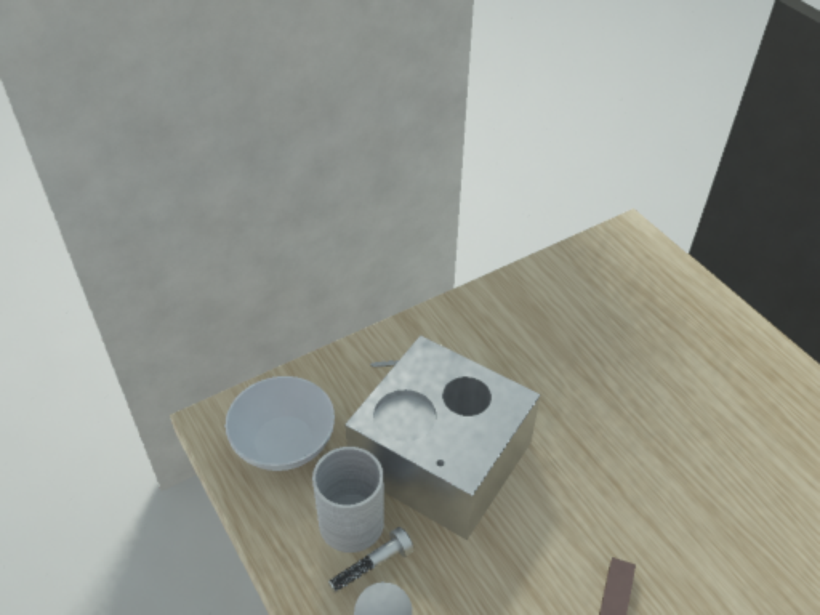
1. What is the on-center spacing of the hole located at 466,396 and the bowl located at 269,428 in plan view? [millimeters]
156 mm
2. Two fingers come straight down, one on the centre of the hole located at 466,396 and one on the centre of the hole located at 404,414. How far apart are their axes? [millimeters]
54 mm
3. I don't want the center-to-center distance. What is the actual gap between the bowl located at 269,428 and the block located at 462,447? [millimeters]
20 mm
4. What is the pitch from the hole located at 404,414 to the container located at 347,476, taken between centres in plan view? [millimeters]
72 mm
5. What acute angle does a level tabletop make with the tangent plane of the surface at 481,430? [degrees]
0 deg
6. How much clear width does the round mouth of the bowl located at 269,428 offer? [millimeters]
88 mm
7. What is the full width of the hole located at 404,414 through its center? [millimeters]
51 mm
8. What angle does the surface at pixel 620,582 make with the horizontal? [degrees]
0 deg
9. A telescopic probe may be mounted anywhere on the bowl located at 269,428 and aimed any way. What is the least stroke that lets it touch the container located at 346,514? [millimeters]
28 mm
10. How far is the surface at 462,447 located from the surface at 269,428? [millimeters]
188 mm
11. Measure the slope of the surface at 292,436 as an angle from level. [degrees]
0 deg
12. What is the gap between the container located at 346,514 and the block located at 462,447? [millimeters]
11 mm
